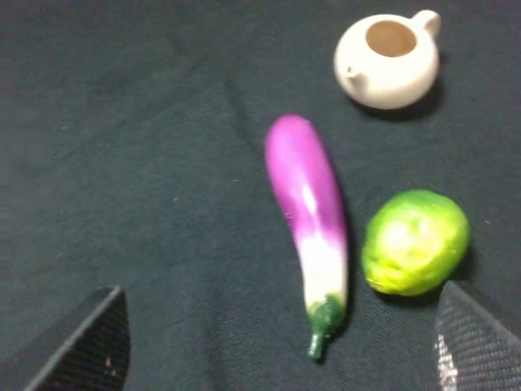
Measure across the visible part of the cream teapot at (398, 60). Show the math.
Real size ~ 9.0 cm
Edge pixels: (334, 60), (439, 60)
Size in pixels = 439 - 334 = 105 px
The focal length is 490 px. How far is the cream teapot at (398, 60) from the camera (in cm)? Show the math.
Depth = focal length * real size / size in pixels = 490 * 9.0 / 105 = 42.0 cm
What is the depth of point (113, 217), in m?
0.41
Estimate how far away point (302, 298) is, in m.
0.37
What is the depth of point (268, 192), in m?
0.42
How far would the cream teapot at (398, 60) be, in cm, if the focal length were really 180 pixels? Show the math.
Depth = focal length * real size / size in pixels = 180 * 9.0 / 105 = 15.4 cm
